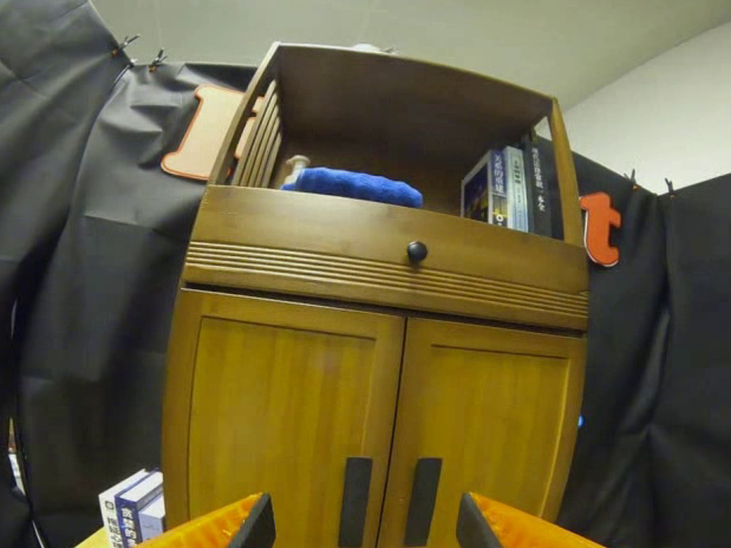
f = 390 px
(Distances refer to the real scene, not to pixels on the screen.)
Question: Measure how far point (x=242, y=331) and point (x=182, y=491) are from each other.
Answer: 230 millimetres

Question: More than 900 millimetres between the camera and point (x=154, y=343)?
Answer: No

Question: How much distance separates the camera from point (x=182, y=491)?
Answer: 327 millimetres

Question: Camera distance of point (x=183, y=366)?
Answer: 370 millimetres

